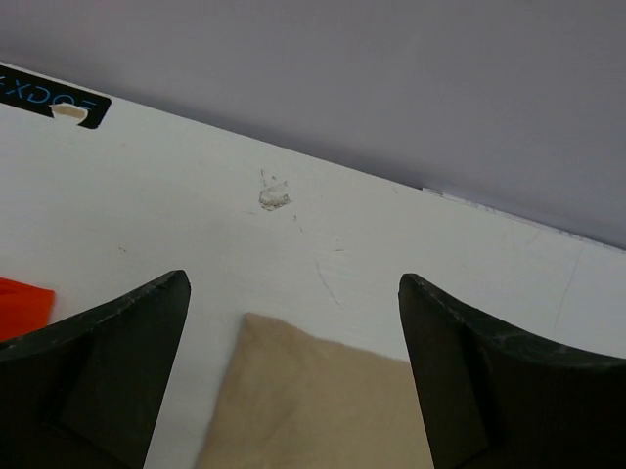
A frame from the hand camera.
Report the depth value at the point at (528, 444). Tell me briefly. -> About 3 inches from the camera.
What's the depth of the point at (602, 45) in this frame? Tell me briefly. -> Close to 9 inches.
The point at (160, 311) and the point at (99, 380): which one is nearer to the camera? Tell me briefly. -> The point at (99, 380).
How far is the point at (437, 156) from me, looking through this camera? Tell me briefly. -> 13 inches, roughly.
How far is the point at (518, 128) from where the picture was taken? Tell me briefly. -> Looks like 11 inches.
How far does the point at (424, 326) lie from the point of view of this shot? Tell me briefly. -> 5 inches or so.
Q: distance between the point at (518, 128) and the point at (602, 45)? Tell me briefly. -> About 3 inches apart.
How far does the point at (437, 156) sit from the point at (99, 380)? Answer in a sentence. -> My estimate is 12 inches.
